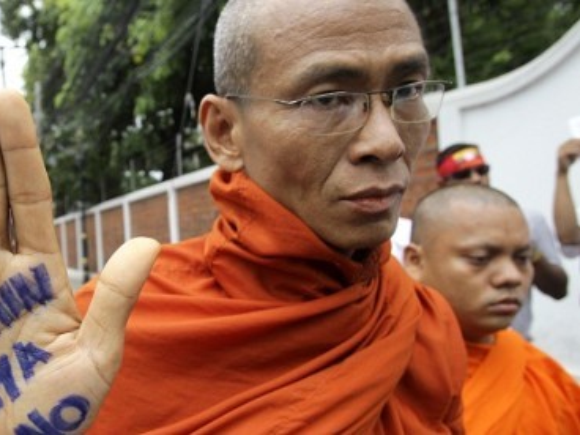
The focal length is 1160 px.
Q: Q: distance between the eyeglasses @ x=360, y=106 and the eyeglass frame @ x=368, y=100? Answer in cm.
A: It's about 0.8 cm.
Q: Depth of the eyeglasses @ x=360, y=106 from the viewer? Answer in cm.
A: That's 85.3 cm.
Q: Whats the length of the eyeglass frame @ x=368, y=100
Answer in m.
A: I'd put the eyeglass frame @ x=368, y=100 at 0.160 m.
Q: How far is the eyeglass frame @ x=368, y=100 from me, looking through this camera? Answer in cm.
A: I'd estimate 85.4 cm.
